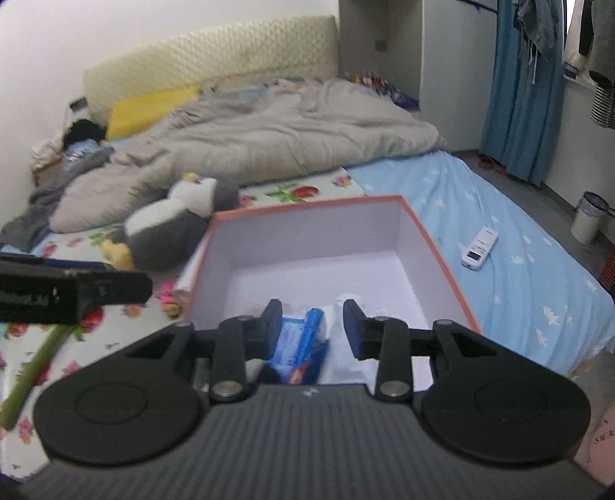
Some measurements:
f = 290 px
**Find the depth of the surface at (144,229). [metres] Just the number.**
0.442

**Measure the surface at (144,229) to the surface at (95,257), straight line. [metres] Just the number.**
0.240

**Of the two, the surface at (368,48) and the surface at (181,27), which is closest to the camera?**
surface at (181,27)

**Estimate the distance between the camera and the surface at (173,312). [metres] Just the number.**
0.418

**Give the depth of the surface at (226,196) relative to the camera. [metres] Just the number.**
0.561

